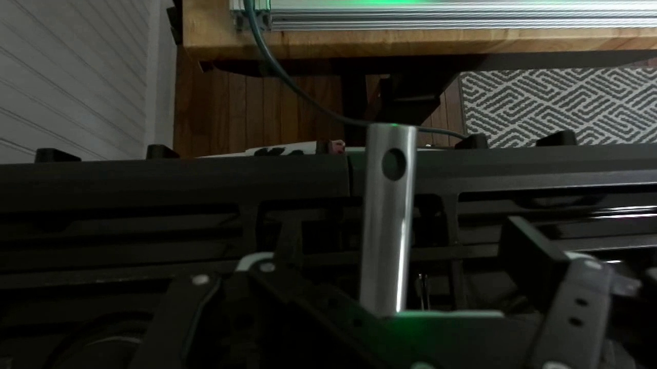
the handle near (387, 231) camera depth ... 6.7 in
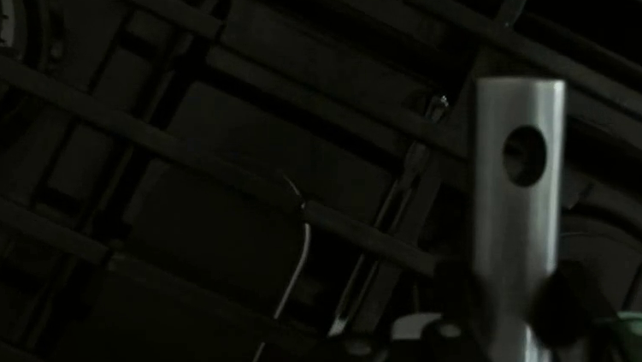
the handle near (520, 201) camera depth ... 6.2 in
